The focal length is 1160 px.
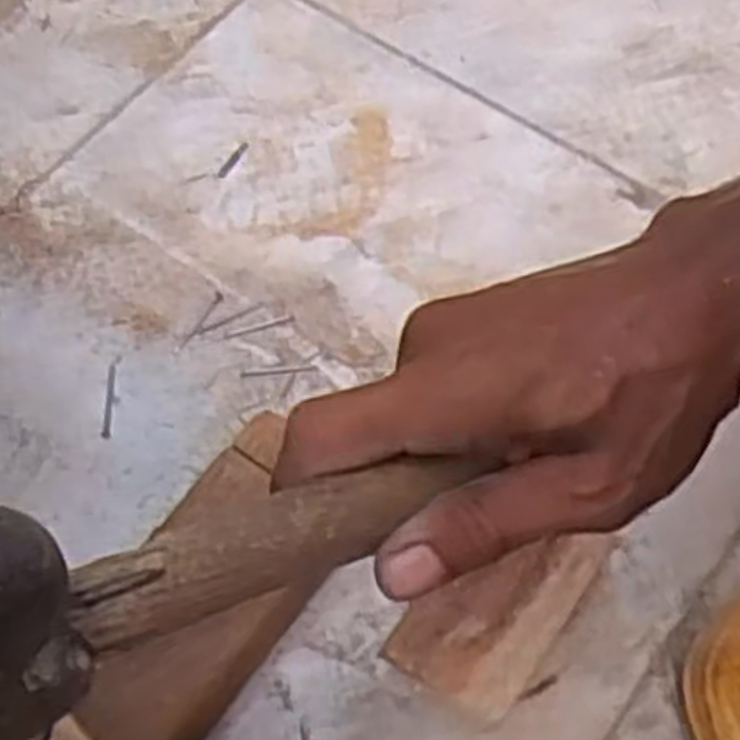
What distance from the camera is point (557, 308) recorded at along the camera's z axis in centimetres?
30.9

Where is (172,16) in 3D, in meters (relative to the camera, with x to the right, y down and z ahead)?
(-0.122, -0.218, 0.694)

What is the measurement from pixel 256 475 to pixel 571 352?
0.237 m

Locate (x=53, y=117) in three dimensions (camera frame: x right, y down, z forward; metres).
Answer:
(-0.186, -0.148, 0.661)

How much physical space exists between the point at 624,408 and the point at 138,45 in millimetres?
478

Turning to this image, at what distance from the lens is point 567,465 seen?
308 mm

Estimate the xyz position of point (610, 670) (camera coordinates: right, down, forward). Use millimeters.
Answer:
(101, 127, 522)

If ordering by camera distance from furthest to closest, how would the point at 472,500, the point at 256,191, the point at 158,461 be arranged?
the point at 256,191 → the point at 158,461 → the point at 472,500

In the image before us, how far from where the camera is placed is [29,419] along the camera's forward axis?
572 millimetres

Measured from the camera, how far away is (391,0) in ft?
2.281

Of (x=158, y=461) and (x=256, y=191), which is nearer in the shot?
(x=158, y=461)

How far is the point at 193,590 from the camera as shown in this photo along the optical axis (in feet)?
0.938

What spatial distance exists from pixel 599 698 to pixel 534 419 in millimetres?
257

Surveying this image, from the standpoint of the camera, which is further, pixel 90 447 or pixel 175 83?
pixel 175 83

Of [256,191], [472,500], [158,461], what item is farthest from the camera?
[256,191]

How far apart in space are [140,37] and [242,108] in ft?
0.293

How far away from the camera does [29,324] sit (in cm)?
59.8

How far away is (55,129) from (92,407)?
18.3 centimetres

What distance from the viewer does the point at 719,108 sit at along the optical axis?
656 mm

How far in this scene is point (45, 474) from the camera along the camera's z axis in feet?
1.831

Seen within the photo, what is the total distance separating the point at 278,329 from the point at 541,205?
0.156 metres

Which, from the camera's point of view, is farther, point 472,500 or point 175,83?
point 175,83

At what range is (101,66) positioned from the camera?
0.672 m
